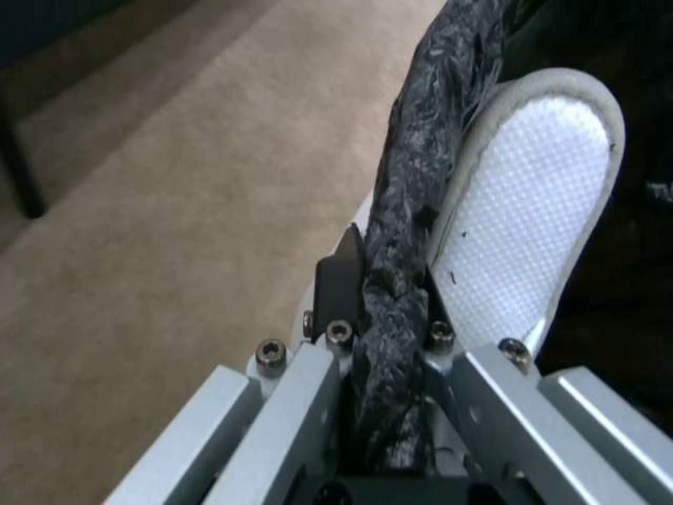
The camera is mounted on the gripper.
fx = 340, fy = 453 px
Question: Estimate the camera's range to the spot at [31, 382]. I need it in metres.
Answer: Its depth is about 0.366 metres.

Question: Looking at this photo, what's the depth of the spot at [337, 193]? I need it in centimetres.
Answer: It's about 66.5 centimetres away.

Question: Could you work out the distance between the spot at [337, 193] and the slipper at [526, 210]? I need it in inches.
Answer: About 20.5 inches.

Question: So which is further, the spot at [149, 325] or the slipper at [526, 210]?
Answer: It would be the spot at [149, 325].

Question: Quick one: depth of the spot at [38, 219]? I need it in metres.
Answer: It's about 0.442 metres away.

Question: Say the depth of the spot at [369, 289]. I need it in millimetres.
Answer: That's 101 millimetres.

